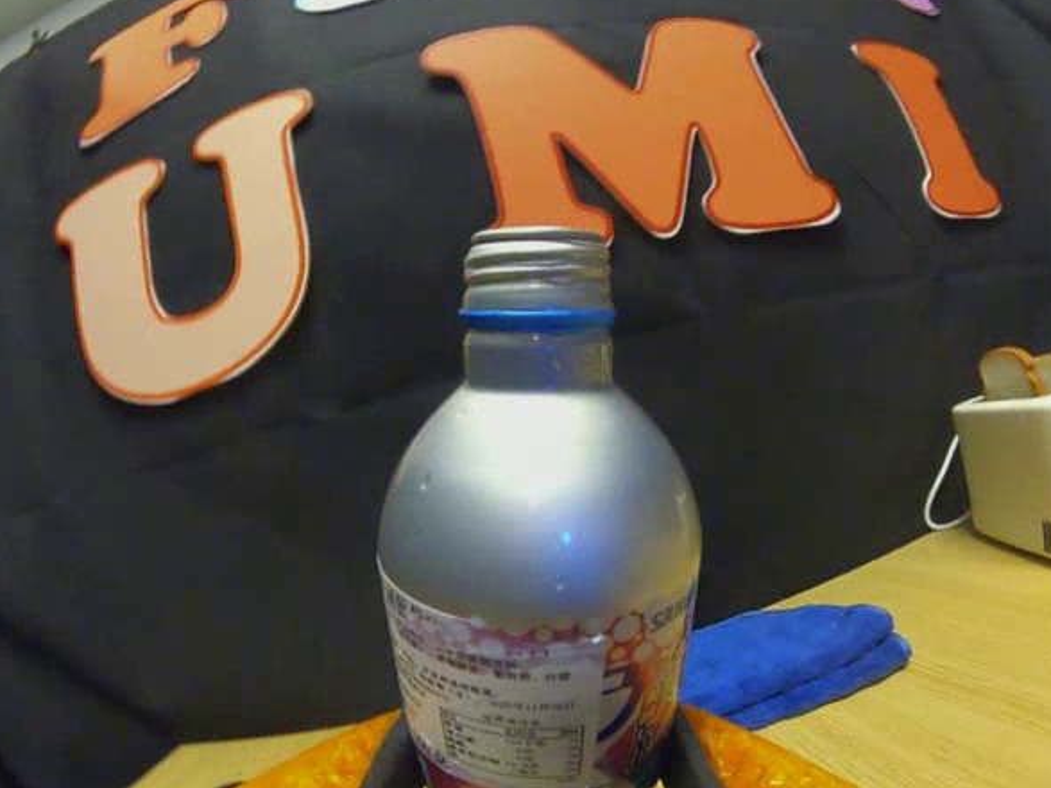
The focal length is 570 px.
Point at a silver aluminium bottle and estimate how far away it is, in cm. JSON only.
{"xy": [539, 534], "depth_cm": 8.2}
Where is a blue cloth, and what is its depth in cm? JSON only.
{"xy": [786, 659], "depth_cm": 29.6}
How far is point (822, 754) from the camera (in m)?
0.23
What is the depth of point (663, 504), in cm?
9.0
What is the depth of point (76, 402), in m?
0.39
